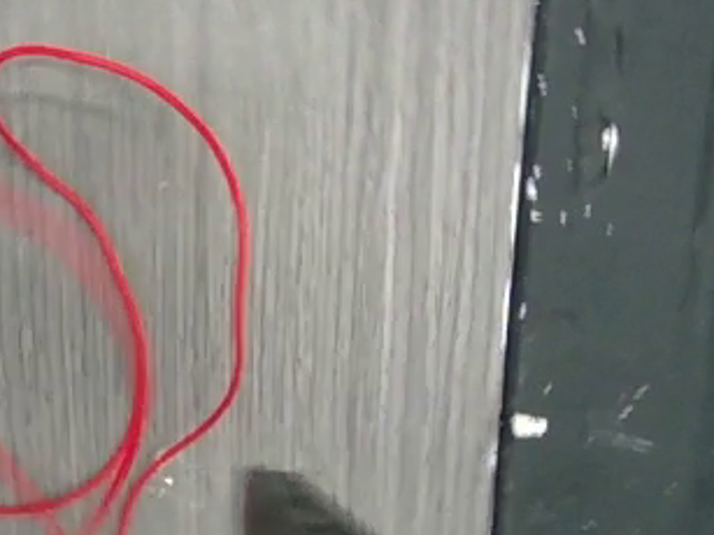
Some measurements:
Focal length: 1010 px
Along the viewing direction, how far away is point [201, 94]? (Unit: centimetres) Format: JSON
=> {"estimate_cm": 23.4}
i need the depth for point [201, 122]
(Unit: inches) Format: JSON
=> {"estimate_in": 9.3}
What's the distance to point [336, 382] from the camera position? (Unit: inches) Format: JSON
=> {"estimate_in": 9.9}
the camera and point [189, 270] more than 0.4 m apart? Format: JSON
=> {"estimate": false}
